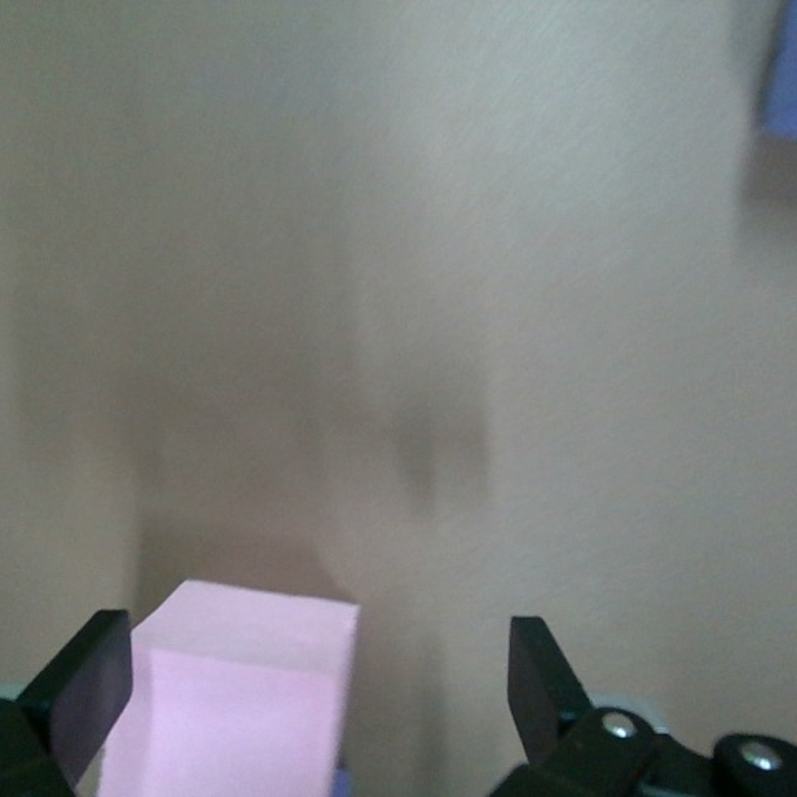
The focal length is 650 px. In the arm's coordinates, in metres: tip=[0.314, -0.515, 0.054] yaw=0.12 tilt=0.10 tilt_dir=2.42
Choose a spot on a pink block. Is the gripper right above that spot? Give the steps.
Pink block: pixel (236, 706)
Going straight down, the gripper lands at: (345, 580)
Gap right in the picture: about -0.021 m
Gap up in the picture: about -0.014 m
Picture right, in the arm's axes = (cos(yaw), sin(yaw)) = (cos(0.12), sin(0.12)) = (0.993, 0.120)
Picture up, in the arm's axes = (-sin(yaw), cos(yaw)) = (-0.120, 0.993)
Move = gap right * picture right + gap up * picture up = -0.021 * (0.993, 0.120) + (-0.014) * (-0.120, 0.993) = (-0.019, -0.016) m
New position = tip + move = (0.314, -0.515) + (-0.019, -0.016) = (0.295, -0.531) m
Distance to move = sqrt((-0.019)^2 + (-0.016)^2) = 0.025 m
Lined up (within 0.02 m)? 0.025 >= 0.02, so no
